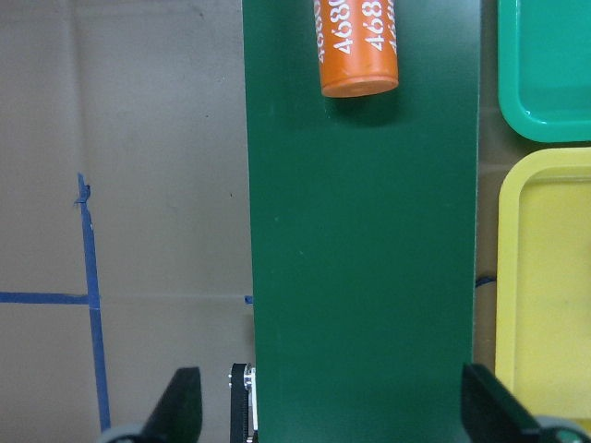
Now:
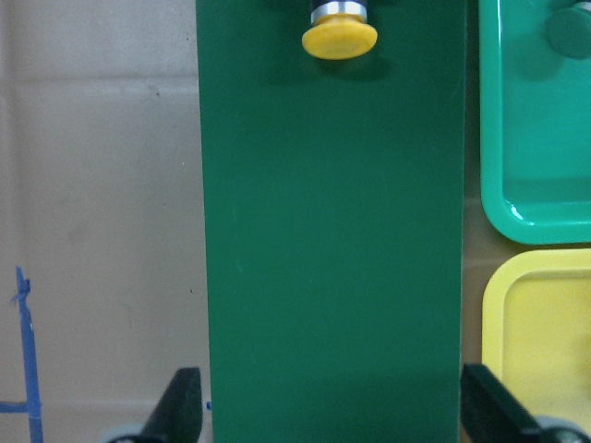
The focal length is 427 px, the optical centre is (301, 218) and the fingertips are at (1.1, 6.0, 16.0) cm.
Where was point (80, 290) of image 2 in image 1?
[133, 194]
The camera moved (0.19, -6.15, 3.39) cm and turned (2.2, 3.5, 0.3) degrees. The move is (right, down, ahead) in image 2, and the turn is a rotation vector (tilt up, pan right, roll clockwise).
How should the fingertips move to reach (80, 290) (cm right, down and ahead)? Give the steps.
Same point in image 1: (133, 194)
Lens distortion: small
Corrected for the turn = (133, 194) rotated by (-2.2, -3.5, -0.3) degrees = (102, 211)
Disparity in y = 211 - 290 = -79 px
Pixels from centre = 211 - 218 = -7 px
Depth = (focal length × move down - pixels from centre × move ahead) / disparity = (427 × (-6.15) - (-7) × 3.39) / (-79) = (-2626.05 - (-23.73)) / (-79) = -2602.32 / (-79) = 32.9 cm
Right of the camera = (x - centre x) × depth / focal length = (80 - 301) × 32.9 / 427 = -17.0 cm
Down from the camera = (y - centre y) × depth / focal length = (290 - 218) × 32.9 / 427 = 5.5 cm
Offset = (right, down, depth) - fingertips = (-17.0, 5.5, 32.9) - (1.1, 6.0, 16.0) = (-18.1, -0.5, 16.9) cm
Between the fingers? no
